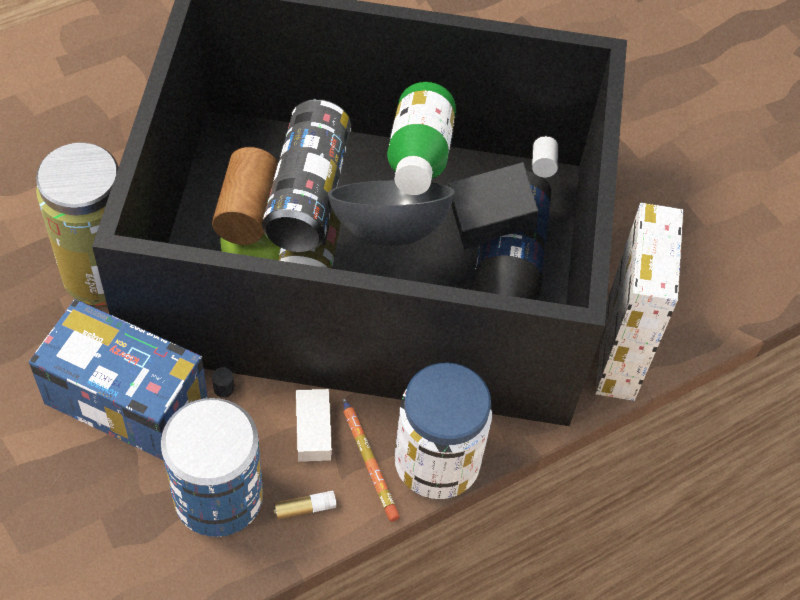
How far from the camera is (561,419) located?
1149 millimetres

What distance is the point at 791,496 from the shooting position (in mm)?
2120

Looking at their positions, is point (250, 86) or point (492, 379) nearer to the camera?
point (492, 379)

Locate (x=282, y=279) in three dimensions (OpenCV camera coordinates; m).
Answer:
(-0.091, -0.016, 1.027)

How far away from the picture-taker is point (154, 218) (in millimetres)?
1163

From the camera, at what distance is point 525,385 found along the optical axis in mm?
1109

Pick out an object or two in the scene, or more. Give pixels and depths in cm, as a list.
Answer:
- bowl [390,217]: 105.2 cm
- jar [442,430]: 102.1 cm

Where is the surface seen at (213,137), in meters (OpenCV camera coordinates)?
(-0.183, -0.160, 1.304)

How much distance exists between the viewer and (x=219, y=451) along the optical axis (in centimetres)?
100.7

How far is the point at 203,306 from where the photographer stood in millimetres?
1079

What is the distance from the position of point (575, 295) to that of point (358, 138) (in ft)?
0.985

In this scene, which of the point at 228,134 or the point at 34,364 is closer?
the point at 34,364

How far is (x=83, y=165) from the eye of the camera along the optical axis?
1.091 metres

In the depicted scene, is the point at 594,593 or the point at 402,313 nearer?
the point at 402,313

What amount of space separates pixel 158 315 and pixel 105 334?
46mm

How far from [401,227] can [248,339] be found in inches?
6.55

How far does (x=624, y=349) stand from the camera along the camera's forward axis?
1.105 meters

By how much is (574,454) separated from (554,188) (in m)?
0.930
